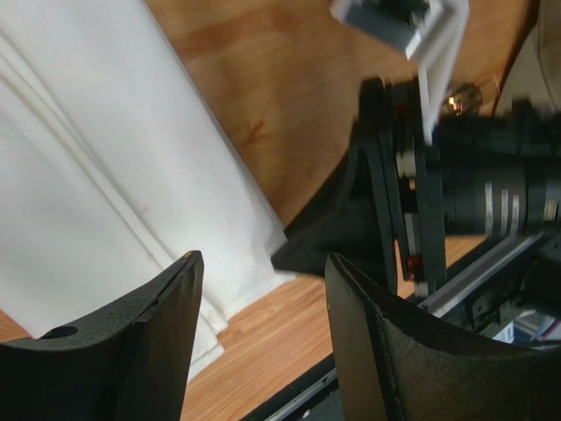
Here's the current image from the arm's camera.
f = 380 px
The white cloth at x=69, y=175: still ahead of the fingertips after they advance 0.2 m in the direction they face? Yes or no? no
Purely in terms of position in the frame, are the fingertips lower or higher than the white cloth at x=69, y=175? lower
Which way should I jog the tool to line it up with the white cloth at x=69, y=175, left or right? left
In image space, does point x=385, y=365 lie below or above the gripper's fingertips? below
